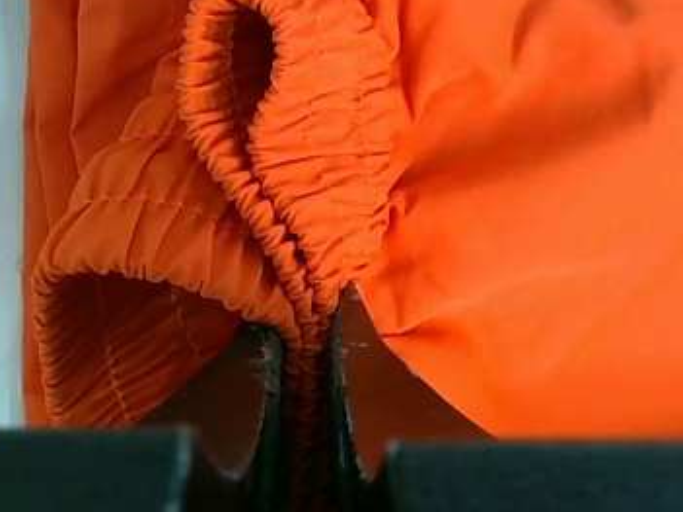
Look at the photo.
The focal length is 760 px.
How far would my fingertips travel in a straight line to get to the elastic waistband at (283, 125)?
Around 40 mm.
